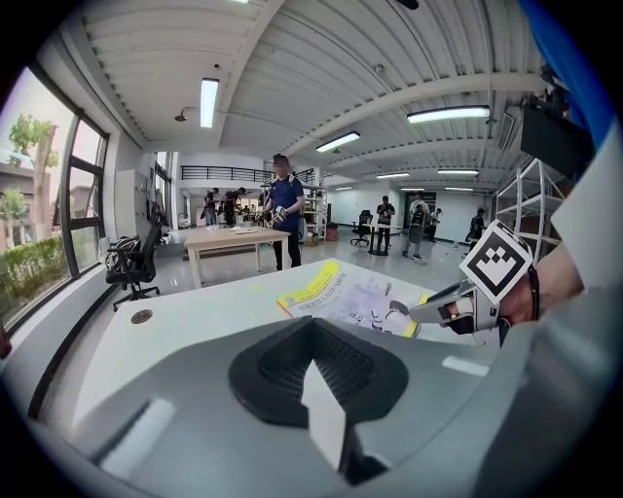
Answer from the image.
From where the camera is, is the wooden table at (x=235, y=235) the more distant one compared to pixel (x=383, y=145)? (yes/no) no
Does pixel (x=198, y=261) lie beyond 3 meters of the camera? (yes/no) no
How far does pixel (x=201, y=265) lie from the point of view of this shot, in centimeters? 241.5 centimeters
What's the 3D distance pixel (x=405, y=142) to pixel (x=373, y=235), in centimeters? 252.2 centimeters
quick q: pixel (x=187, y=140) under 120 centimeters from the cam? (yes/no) no
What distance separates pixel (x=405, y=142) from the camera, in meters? 2.688 meters
